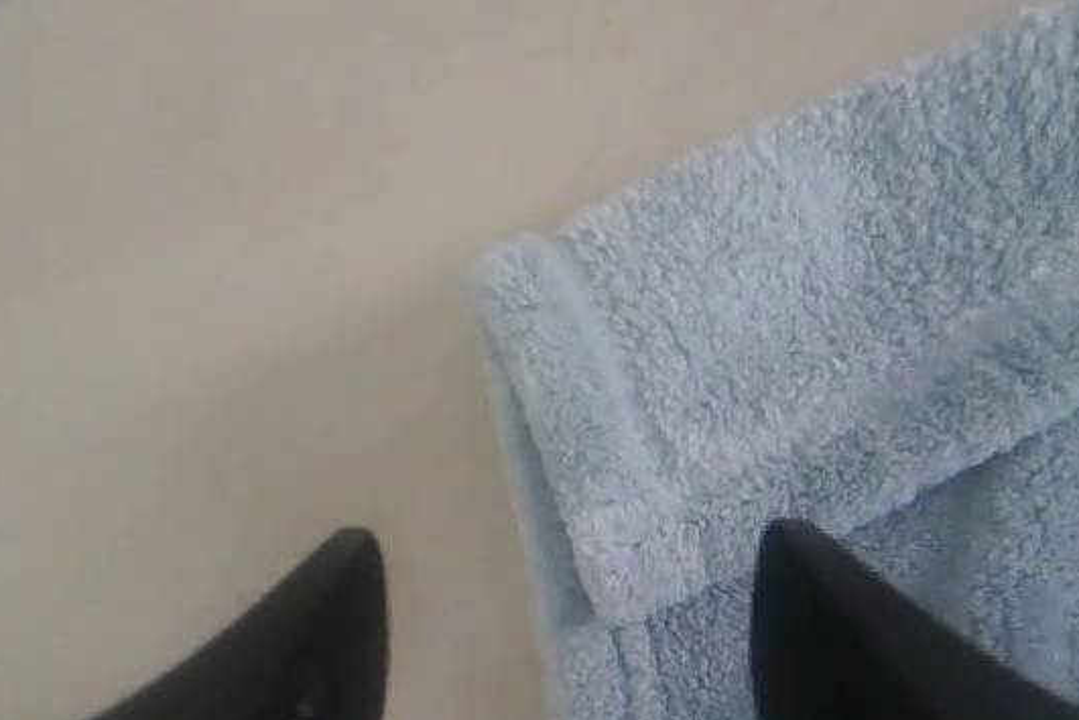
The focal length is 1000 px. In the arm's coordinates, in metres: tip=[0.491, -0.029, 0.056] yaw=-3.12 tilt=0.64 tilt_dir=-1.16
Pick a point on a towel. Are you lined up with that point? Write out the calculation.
Towel: pixel (913, 318)
Spot straight below the gripper: (686, 629)
Gap right in the picture ≈ 0.044 m
Gap up in the picture ≈ 0.058 m
Picture right, in the arm's axes = (cos(yaw), sin(yaw)) = (cos(-3.12), sin(-3.12)) = (-1.000, -0.022)
Picture up, in the arm's axes = (-sin(yaw), cos(yaw)) = (0.022, -1.000)
Move = gap right × picture right + gap up × picture up = 0.044 × (-1.000, -0.022) + 0.058 × (0.022, -1.000) = (-0.043, -0.059) m
Goal = tip + move = (0.491, -0.029) + (-0.043, -0.059) = (0.448, -0.088) m
Length of the move = √((-0.043)² + (-0.059)²) = 0.073 m
Lined up (within 0.02 m)? 0.073 ≥ 0.02, so no
